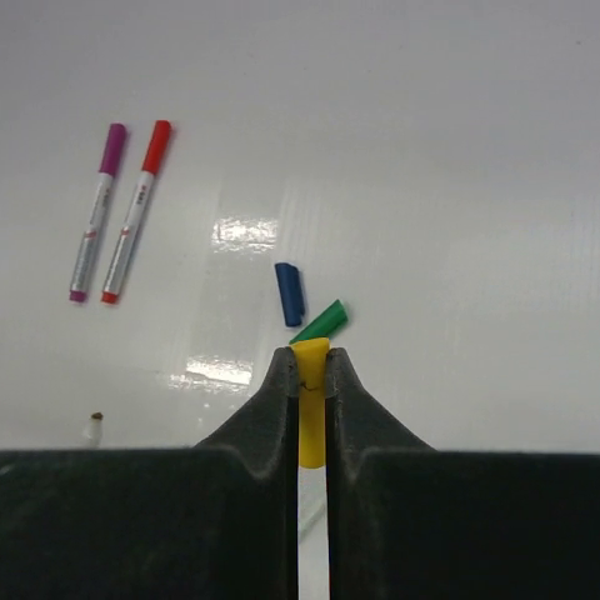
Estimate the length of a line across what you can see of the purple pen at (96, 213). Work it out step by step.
Actual span ≈ 14.1 cm
Edge pixels: (75, 301), (119, 124)
Apparent span = √((119 − 75)² + (301 − 124)²) = 182 px
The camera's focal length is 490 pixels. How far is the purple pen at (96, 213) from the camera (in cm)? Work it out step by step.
Depth = focal length × actual span ÷ apparent span = 490 × 14.1 ÷ 182 = 38.0 cm
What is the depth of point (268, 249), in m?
0.333
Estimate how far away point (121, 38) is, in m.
0.409
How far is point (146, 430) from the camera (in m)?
0.329
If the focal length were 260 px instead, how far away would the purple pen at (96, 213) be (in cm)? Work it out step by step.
Depth = focal length × actual span ÷ apparent span = 260 × 14.1 ÷ 182 = 20.1 cm
